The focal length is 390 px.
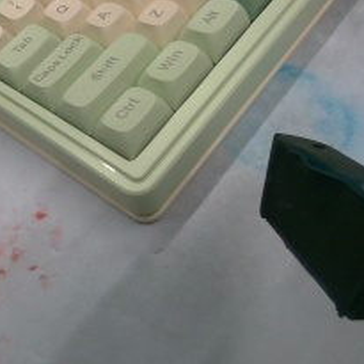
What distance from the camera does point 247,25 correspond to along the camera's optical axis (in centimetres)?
14.7

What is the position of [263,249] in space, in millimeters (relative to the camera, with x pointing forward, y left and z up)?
(129, -25, -21)

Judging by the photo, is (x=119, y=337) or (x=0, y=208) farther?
(x=0, y=208)

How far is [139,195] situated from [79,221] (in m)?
0.032

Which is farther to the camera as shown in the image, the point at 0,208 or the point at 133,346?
the point at 0,208

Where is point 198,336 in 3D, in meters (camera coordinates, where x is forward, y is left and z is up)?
(0.118, -0.004, -0.046)

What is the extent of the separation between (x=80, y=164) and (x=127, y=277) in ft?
0.136

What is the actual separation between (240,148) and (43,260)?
0.083m

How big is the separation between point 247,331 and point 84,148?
0.250 feet

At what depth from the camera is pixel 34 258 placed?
13.4 centimetres

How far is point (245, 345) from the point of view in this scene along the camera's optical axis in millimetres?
116

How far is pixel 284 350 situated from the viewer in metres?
0.115

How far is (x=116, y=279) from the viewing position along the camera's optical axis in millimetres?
128

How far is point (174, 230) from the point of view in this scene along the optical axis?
0.135 meters

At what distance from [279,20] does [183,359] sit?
0.394ft

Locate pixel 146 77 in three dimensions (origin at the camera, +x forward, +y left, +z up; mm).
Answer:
(131, 12, 36)

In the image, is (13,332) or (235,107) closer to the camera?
(13,332)

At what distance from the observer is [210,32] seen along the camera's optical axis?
0.446 ft

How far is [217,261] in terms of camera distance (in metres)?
0.128

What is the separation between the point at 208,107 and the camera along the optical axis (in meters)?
0.133

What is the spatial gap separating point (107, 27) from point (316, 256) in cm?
10.7
